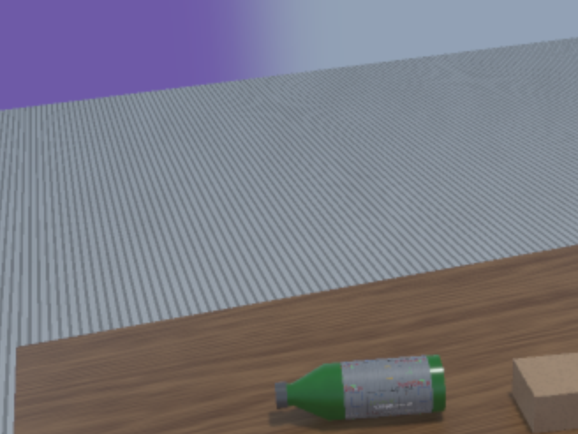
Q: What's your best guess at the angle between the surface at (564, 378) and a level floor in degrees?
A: Roughly 0 degrees.
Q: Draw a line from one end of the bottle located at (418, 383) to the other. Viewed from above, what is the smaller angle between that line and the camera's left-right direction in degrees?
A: Roughly 2 degrees.
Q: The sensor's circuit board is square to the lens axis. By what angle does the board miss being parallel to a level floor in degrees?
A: Roughly 68 degrees.
